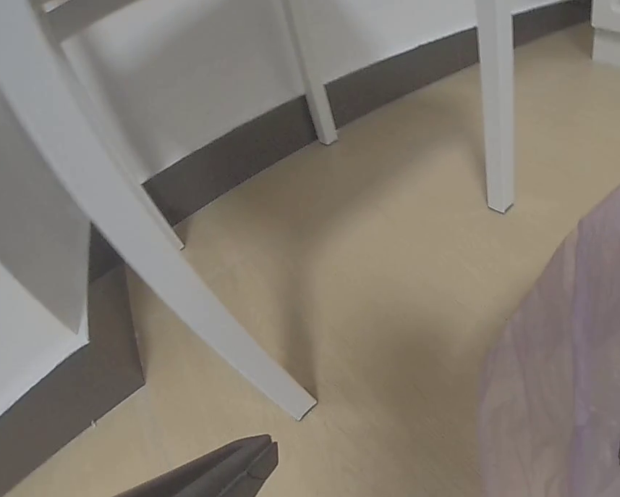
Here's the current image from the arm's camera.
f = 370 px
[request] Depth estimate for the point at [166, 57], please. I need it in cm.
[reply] Roughly 54.9 cm.
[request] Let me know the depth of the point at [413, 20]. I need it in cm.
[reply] Roughly 67.7 cm.
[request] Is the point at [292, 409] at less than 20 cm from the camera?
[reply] Nope.
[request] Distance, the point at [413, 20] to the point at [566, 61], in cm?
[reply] Roughly 39.3 cm.
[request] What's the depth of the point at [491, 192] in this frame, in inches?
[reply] Roughly 16.3 in.
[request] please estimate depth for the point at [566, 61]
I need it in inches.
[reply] Roughly 27.1 in.
